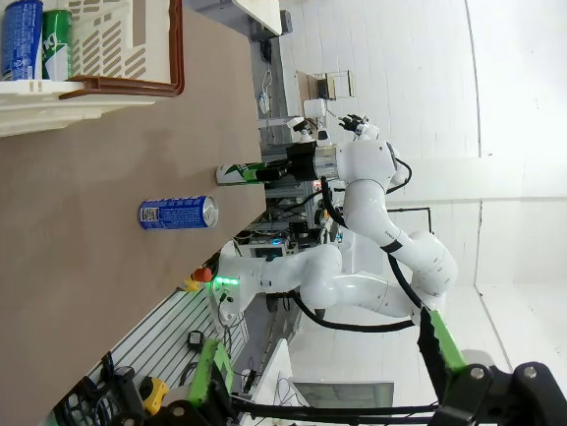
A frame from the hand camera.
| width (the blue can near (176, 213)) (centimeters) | 5.0 |
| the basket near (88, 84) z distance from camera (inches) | 8.6 |
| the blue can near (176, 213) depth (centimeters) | 54.9 |
